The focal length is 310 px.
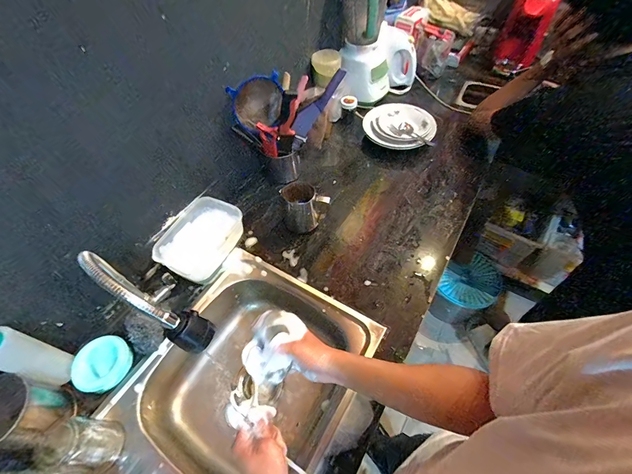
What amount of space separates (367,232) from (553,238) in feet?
3.790

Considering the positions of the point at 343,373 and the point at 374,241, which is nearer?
the point at 343,373

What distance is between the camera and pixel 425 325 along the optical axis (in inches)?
60.80

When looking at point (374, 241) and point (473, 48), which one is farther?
point (473, 48)

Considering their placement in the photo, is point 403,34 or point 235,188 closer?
point 235,188

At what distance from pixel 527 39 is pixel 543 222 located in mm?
793

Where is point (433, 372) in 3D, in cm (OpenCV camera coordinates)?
(16.7, 19.1, 43.7)

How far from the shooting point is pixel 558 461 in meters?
0.224

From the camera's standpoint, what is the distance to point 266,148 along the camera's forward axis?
0.830m

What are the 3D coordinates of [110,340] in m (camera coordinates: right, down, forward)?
(-0.414, 0.210, 0.622)

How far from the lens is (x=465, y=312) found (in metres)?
1.513

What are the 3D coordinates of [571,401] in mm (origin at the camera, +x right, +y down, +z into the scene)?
(198, 128, 239)

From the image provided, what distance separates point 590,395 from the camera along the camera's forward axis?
9.01 inches

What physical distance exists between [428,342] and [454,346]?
11.7 centimetres

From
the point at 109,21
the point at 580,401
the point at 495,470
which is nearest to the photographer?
the point at 580,401

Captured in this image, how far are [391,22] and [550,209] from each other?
3.461 ft

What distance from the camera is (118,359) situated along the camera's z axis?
0.614m

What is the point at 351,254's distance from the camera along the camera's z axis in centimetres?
77.6

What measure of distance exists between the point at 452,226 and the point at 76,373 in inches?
34.32

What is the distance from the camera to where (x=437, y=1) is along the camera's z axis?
1.209m

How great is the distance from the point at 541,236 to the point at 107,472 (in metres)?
1.760

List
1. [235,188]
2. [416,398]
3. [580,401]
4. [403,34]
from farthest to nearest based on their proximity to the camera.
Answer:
[403,34] → [235,188] → [416,398] → [580,401]

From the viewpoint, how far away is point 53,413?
1.780 ft
